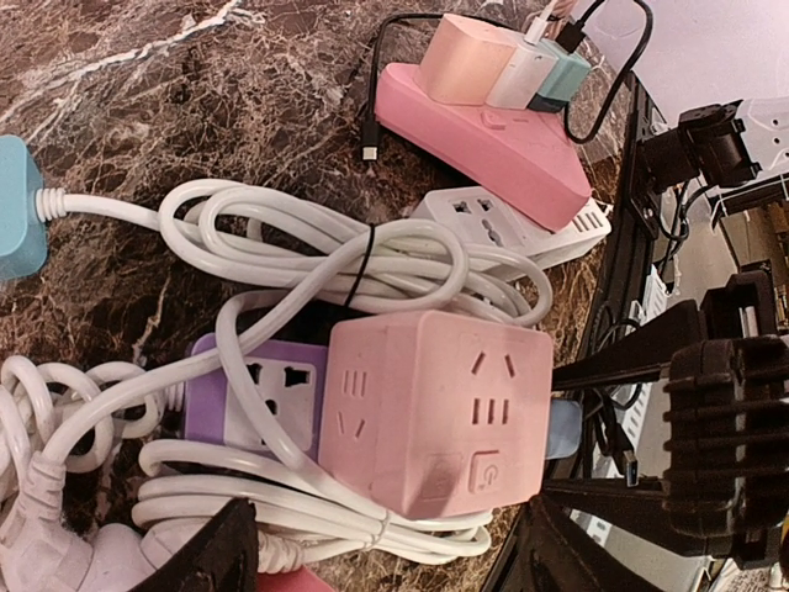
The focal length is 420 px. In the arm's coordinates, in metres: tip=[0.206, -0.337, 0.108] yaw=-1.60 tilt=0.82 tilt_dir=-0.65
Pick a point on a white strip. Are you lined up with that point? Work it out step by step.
White strip: pixel (518, 227)
Where the gripper would land if lowered vertically: (318, 485)
Gap right in the image ~ 0.116 m
Gap up in the image ~ 0.116 m
Image right, in the arm's axes = (cos(yaw), sin(yaw)) = (cos(-1.60), sin(-1.60)) = (-0.029, -1.000)
Image up, in the arm's axes = (-sin(yaw), cos(yaw)) = (1.000, -0.029)
Move = gap right * image right + gap up * image up = 0.116 * (-0.029, -1.000) + 0.116 * (1.000, -0.029) = (0.113, -0.119) m
New position = tip + move = (0.206, -0.337) + (0.113, -0.119) = (0.319, -0.456) m
Distance to move = sqrt(0.113**2 + (-0.119)**2) = 0.164 m
Lined up (within 0.02 m)? 0.164 >= 0.02, so no
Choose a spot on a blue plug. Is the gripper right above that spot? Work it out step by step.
Blue plug: pixel (561, 429)
Where the gripper would land if lowered vertically: (318, 485)
Gap right in the image ~ 0.092 m
Gap up in the image ~ 0.014 m
Image right, in the arm's axes = (cos(yaw), sin(yaw)) = (cos(-1.60), sin(-1.60)) = (-0.029, -1.000)
Image up, in the arm's axes = (-sin(yaw), cos(yaw)) = (1.000, -0.029)
Move = gap right * image right + gap up * image up = 0.092 * (-0.029, -1.000) + 0.014 * (1.000, -0.029) = (0.011, -0.092) m
New position = tip + move = (0.206, -0.337) + (0.011, -0.092) = (0.217, -0.429) m
Distance to move = sqrt(0.011**2 + (-0.092)**2) = 0.093 m
Lined up (within 0.02 m)? 0.093 >= 0.02, so no
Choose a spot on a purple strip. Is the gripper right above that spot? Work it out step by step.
Purple strip: pixel (296, 401)
Where the gripper would land if lowered vertically: (318, 485)
Gap right in the image ~ -0.002 m
Gap up in the image ~ 0.028 m
Image right, in the arm's axes = (cos(yaw), sin(yaw)) = (cos(-1.60), sin(-1.60)) = (-0.029, -1.000)
Image up, in the arm's axes = (-sin(yaw), cos(yaw)) = (1.000, -0.029)
Move = gap right * image right + gap up * image up = -0.002 * (-0.029, -1.000) + 0.028 * (1.000, -0.029) = (0.028, 0.001) m
New position = tip + move = (0.206, -0.337) + (0.028, 0.001) = (0.234, -0.336) m
Distance to move = sqrt(0.028**2 + 0.001**2) = 0.028 m
Lined up (within 0.02 m)? 0.028 >= 0.02, so no
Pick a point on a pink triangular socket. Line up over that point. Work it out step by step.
Pink triangular socket: pixel (493, 137)
Where the gripper would land if lowered vertically: (318, 485)
Gap right in the image ~ 0.088 m
Gap up in the image ~ 0.157 m
Image right, in the arm's axes = (cos(yaw), sin(yaw)) = (cos(-1.60), sin(-1.60)) = (-0.029, -1.000)
Image up, in the arm's axes = (-sin(yaw), cos(yaw)) = (1.000, -0.029)
Move = gap right * image right + gap up * image up = 0.088 * (-0.029, -1.000) + 0.157 * (1.000, -0.029) = (0.154, -0.093) m
New position = tip + move = (0.206, -0.337) + (0.154, -0.093) = (0.360, -0.430) m
Distance to move = sqrt(0.154**2 + (-0.093)**2) = 0.180 m
Lined up already (within 0.02 m)? 0.180 >= 0.02, so no
